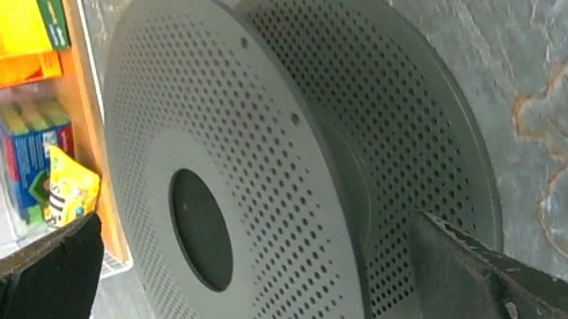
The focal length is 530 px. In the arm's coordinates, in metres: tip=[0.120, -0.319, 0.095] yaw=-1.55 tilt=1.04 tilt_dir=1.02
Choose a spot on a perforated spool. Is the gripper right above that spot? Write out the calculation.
Perforated spool: pixel (383, 97)
Where the gripper would land: (296, 214)
Gap right in the picture ~ -0.026 m, after correcting for the viewing angle (in raw pixels, the point is right of the landing spot)
Gap up in the picture ~ 0.021 m
Picture right, in the arm's axes = (cos(yaw), sin(yaw)) = (cos(-1.55), sin(-1.55)) = (0.021, -1.000)
Picture up, in the arm's axes = (-sin(yaw), cos(yaw)) = (1.000, 0.021)
Move = gap right * picture right + gap up * picture up = -0.026 * (0.021, -1.000) + 0.021 * (1.000, 0.021) = (0.020, 0.026) m
Goal = tip + move = (0.120, -0.319) + (0.020, 0.026) = (0.140, -0.293) m
Length of the move = sqrt(0.020**2 + 0.026**2) = 0.033 m
Lined up (within 0.02 m)? 0.033 >= 0.02, so no
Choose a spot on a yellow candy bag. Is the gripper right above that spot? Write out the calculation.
Yellow candy bag: pixel (73, 185)
Where the gripper would land: (296, 214)
Gap right in the picture ~ -0.381 m
Gap up in the picture ~ -0.141 m, after correcting for the viewing angle (in raw pixels, the point is above the landing spot)
Picture right, in the arm's axes = (cos(yaw), sin(yaw)) = (cos(-1.55), sin(-1.55)) = (0.021, -1.000)
Picture up, in the arm's axes = (-sin(yaw), cos(yaw)) = (1.000, 0.021)
Move = gap right * picture right + gap up * picture up = -0.381 * (0.021, -1.000) + (-0.141) * (1.000, 0.021) = (-0.149, 0.378) m
Goal = tip + move = (0.120, -0.319) + (-0.149, 0.378) = (-0.029, 0.059) m
Length of the move = sqrt((-0.149)**2 + 0.378**2) = 0.406 m
Lined up (within 0.02 m)? 0.406 >= 0.02, so no
